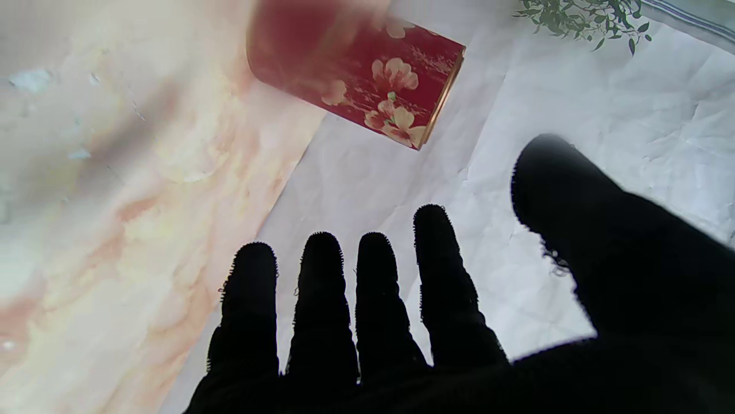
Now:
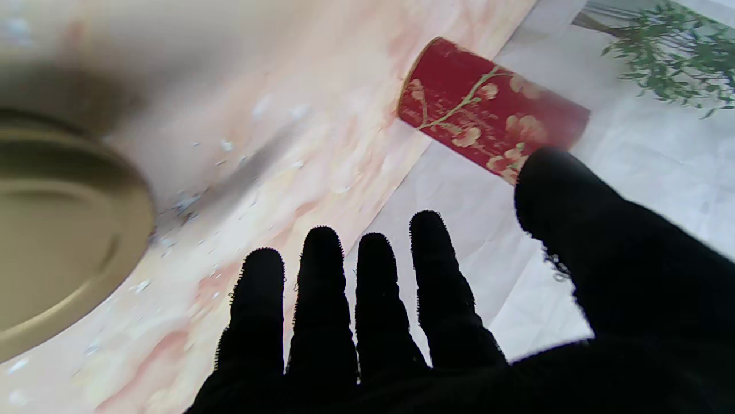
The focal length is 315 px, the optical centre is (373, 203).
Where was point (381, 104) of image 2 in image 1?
[219, 62]
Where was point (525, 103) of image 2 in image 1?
[390, 43]
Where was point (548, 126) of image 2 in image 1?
[417, 68]
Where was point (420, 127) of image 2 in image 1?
[285, 88]
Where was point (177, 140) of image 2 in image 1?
out of view
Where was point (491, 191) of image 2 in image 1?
[398, 154]
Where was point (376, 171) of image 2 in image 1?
[253, 147]
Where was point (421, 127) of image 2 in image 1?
[285, 87]
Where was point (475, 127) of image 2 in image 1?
[339, 79]
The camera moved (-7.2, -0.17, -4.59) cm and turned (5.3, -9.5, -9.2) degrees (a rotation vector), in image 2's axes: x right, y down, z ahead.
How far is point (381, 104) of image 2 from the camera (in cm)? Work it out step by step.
In image 1: (219, 62)
Lens distortion: small
Corrected for the turn = (219, 62) rotated by (-5.3, 9.5, 9.2) degrees = (303, 86)
Parallax in x = 303 − 381 = -78 px
Pixels from centre = 303 − 373 = -70 px
Depth = (focal length × move right − pixels from centre × move ahead) / parallax = (315 × (-7.2) − (-70) × (-4.59)) / (-78) = (-2268 − 321.3) / (-78) = -2589.3 / (-78) = 33.2 cm
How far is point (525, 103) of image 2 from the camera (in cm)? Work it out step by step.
In image 1: (390, 43)
Lens distortion: small
Corrected for the turn = (390, 43) rotated by (-5.3, 9.5, 9.2) degrees = (464, 83)
Parallax in x = 464 − 525 = -61 px
Pixels from centre = 464 − 373 = 91 px
Depth = (focal length × move right − pixels from centre × move ahead) / parallax = (315 × (-7.2) − 91 × (-4.59)) / (-61) = (-2268 − (-417.69)) / (-61) = -1850.31 / (-61) = 30.3 cm
